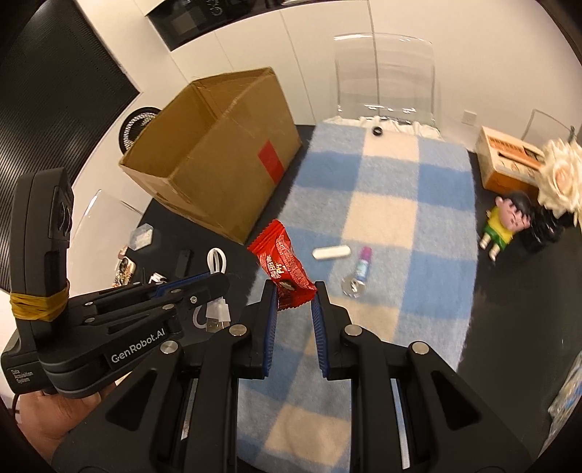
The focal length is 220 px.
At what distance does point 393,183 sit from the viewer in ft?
1.31

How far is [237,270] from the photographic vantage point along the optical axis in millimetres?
415

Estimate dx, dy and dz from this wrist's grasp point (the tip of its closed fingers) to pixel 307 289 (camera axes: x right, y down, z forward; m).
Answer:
(0.007, -0.008, -0.022)

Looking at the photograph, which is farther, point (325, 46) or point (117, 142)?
point (117, 142)

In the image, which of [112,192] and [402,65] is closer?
[402,65]

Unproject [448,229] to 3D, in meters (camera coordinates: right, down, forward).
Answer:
(0.281, -0.001, 0.330)

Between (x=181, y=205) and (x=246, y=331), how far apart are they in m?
0.33

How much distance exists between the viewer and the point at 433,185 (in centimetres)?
37.3

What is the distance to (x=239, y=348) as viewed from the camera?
7.0 centimetres

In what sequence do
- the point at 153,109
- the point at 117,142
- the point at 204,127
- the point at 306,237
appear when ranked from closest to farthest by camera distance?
the point at 306,237 < the point at 204,127 < the point at 153,109 < the point at 117,142

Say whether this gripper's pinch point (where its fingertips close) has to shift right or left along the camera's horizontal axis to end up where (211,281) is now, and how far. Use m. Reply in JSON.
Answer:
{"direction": "left", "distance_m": 0.060}

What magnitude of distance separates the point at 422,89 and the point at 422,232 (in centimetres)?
81.0

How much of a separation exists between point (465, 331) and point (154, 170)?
715mm

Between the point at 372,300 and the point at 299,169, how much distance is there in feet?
1.01

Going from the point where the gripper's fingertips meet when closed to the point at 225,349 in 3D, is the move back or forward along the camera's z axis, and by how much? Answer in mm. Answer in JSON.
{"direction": "back", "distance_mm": 64}

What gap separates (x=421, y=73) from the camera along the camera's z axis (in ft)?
2.18

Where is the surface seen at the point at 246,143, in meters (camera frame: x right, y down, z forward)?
(-0.075, -0.145, 0.348)

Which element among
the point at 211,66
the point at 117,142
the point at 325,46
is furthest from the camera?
the point at 211,66

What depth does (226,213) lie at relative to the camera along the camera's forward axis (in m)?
0.37

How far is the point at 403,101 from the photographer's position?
80.4cm

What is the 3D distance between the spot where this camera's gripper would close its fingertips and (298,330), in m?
0.24

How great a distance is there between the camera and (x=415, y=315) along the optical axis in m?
0.29

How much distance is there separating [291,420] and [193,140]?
66.3cm

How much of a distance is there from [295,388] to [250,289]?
195 mm

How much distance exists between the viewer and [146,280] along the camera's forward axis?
1.570ft

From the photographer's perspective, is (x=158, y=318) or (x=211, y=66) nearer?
(x=158, y=318)

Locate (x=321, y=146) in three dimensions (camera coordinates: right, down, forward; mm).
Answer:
(69, -192, 489)
